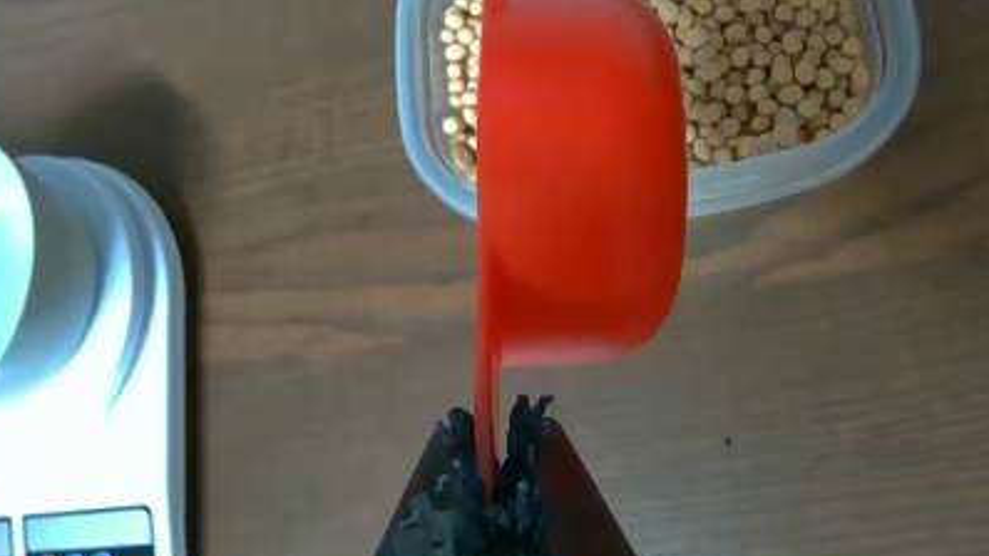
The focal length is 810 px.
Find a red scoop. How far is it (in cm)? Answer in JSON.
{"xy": [582, 167], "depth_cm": 9.5}
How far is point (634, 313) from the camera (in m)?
0.10
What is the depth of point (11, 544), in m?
0.34
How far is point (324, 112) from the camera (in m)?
0.37
